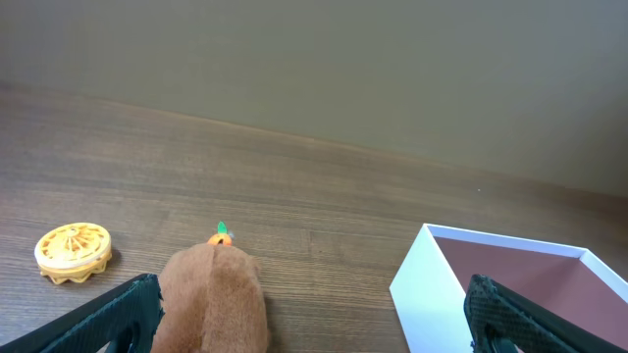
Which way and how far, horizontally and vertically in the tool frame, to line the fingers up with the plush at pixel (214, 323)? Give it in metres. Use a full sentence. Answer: To line the gripper up with the plush at pixel (214, 323) in its own frame, it should move 0.057 m to the left and 0.082 m down.
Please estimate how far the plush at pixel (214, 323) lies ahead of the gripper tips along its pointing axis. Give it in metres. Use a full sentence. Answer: The approach-axis offset between the TCP and the plush at pixel (214, 323) is 0.055 m.
